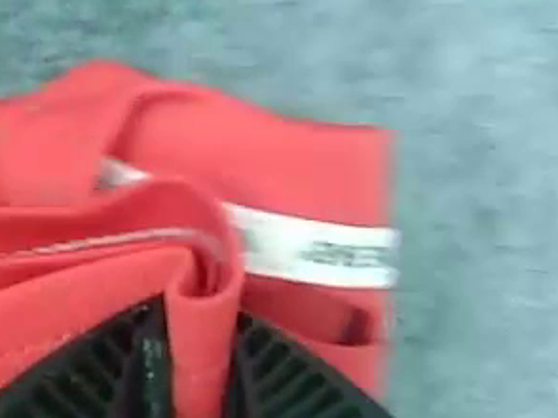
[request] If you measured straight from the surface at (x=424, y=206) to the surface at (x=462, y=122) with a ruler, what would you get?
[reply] ~0.7 inches
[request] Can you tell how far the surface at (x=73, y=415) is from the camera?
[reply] ~3.9 inches
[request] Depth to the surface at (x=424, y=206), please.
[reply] ~6.8 inches
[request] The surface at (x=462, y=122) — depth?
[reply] ~6.6 inches
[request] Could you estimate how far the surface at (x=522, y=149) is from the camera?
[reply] ~6.9 inches
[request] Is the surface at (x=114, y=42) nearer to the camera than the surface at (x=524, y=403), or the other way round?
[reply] the surface at (x=114, y=42)
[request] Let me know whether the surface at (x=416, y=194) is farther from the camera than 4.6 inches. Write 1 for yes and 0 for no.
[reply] 1
